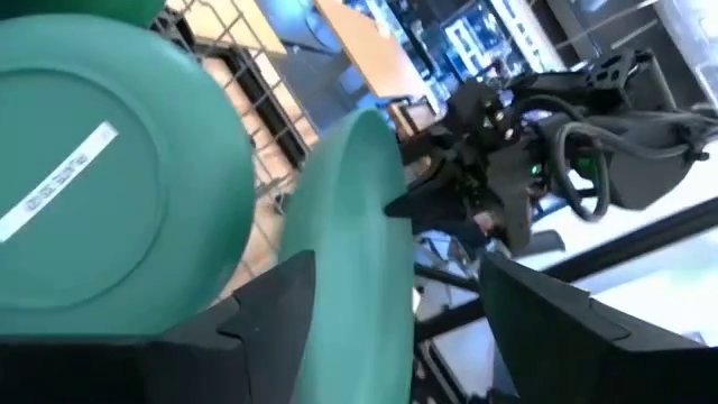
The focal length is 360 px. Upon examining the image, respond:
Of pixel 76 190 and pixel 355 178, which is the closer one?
pixel 76 190

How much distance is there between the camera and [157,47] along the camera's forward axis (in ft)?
0.818

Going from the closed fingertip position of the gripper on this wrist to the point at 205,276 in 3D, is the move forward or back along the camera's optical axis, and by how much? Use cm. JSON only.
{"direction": "forward", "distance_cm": 13.9}

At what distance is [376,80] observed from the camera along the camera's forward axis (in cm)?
204.3

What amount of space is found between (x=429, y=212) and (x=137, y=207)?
23.6cm

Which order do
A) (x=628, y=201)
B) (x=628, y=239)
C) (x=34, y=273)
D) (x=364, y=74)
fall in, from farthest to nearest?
(x=364, y=74), (x=628, y=239), (x=628, y=201), (x=34, y=273)

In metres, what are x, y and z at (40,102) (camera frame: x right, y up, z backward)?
(-0.204, 0.065, -0.228)

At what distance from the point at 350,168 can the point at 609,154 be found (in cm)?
19.7

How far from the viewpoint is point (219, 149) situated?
0.250 m

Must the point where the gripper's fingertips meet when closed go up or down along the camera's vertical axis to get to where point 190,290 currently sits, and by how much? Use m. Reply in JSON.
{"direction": "down", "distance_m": 0.038}

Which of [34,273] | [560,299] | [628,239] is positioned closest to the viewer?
[560,299]

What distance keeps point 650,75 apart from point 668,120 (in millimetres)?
65

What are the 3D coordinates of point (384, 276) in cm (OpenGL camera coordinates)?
(2.1, -6.8, -34.9)

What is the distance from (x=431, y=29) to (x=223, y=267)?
3.979 metres

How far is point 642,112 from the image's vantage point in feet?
0.983

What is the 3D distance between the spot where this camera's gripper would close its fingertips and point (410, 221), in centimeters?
25.9

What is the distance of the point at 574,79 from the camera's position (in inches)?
14.27

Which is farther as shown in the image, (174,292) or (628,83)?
(628,83)

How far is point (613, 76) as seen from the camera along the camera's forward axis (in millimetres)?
318

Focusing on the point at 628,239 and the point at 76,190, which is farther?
the point at 628,239

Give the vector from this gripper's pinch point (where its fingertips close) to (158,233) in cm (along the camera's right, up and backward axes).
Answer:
(-14.3, 0.0, -12.6)

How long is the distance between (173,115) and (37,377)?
237 millimetres

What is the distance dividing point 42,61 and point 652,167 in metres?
0.429

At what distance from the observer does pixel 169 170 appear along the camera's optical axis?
0.775 ft

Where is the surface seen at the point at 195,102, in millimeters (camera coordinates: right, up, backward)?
(-114, 70, -247)

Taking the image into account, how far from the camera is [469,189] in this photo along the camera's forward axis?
321 mm

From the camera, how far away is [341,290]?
28.4cm
